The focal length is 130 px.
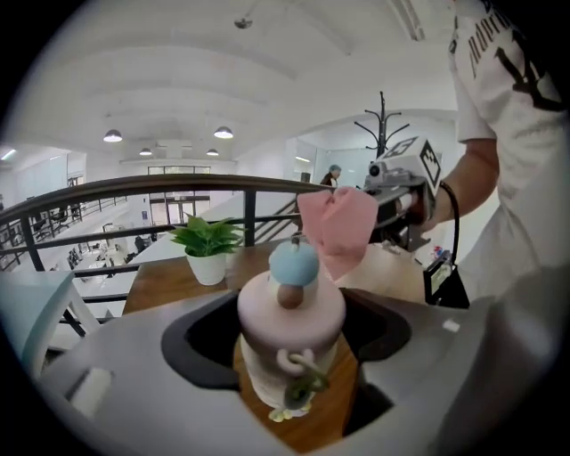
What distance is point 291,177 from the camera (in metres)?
3.69

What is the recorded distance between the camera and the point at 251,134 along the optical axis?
433.6 cm

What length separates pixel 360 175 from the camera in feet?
11.40

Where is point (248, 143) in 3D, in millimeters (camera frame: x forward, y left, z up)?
(4694, 1604, 3341)

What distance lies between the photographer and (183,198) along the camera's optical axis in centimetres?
593.1

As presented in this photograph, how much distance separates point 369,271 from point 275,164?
3.96 metres

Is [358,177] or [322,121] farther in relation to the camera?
[358,177]

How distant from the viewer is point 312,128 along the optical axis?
2303mm

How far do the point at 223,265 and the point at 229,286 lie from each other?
56 mm

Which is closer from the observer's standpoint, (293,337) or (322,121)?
(293,337)

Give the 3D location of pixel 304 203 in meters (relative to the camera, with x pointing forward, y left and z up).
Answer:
(0.151, -0.018, 0.028)

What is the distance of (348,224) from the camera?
123 millimetres

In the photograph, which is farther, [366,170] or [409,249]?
[366,170]

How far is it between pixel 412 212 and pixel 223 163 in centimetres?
756.9

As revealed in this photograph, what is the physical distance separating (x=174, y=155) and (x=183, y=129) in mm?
1206

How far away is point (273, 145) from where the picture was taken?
3699mm
